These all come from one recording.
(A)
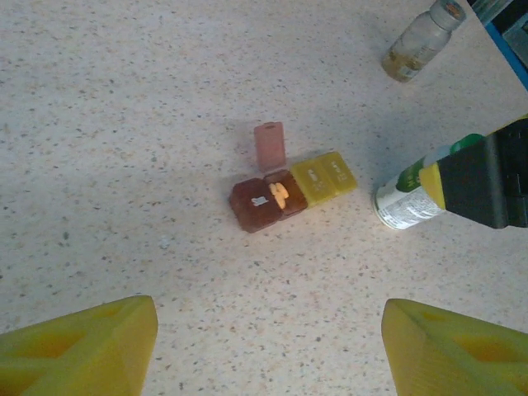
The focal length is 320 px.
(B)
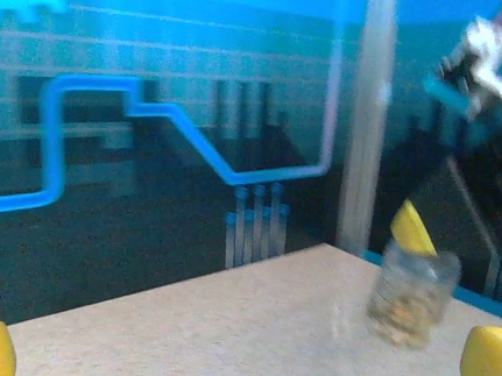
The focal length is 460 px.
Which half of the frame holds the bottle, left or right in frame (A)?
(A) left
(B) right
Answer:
(B)
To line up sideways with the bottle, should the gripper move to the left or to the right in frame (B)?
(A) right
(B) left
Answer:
(A)
